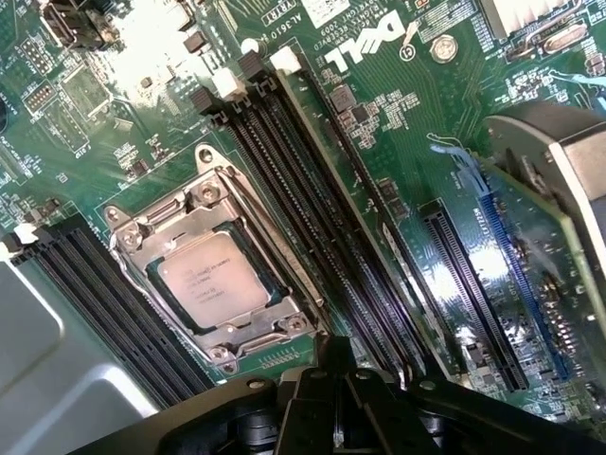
Q: Can you estimate how far the green motherboard at (398, 105) is from the metal-framed socket at (211, 193)?
A: 79 mm
B: 41 mm
A: A
Q: Can you estimate how far the cpu at (215, 279) is from the spot at pixel (367, 352)?
A: 129 mm
B: 77 mm
C: 216 mm
D: 46 mm
A: B
Q: Can you estimate how far the spot at pixel (503, 255) is from the spot at pixel (51, 123)?
A: 630 mm
B: 350 mm
C: 1133 mm
D: 195 mm
A: D
Q: Can you estimate how far the spot at pixel (54, 239) is from the spot at pixel (329, 196)?
A: 246 mm
B: 119 mm
A: B
